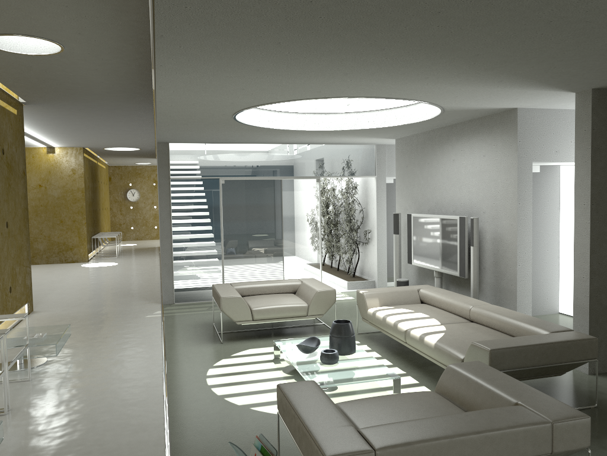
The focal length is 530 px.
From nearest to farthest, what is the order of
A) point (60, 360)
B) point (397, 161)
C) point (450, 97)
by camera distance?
1. point (450, 97)
2. point (60, 360)
3. point (397, 161)

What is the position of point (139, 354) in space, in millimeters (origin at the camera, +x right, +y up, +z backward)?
(-1871, -1440, -5981)

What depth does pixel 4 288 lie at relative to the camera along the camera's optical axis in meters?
7.00

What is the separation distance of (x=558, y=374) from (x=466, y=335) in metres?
0.84

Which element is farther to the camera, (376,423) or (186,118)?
(186,118)

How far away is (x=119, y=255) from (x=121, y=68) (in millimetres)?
11684

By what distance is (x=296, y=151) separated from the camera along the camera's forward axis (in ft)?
30.6

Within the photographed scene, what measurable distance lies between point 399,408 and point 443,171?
4812 mm

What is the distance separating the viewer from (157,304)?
8.81m

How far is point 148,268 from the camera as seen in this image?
44.3 feet

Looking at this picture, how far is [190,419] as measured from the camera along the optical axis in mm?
4192

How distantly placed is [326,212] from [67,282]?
585 cm

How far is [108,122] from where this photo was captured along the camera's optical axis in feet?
33.9

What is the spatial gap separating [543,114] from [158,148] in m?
5.80

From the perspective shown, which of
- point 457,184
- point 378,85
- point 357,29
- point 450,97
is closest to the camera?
point 357,29

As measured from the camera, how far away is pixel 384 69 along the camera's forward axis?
3.97 m

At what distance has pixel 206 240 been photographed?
8.98 metres

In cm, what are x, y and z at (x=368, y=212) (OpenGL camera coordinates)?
(126, 29, -1017)

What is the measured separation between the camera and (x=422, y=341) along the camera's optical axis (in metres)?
4.97

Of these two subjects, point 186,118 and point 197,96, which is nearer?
point 197,96

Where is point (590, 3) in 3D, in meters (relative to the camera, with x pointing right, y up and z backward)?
(1.46, 1.14, -2.68)

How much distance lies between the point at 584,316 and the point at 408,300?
201cm

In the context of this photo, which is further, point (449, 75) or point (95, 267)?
point (95, 267)
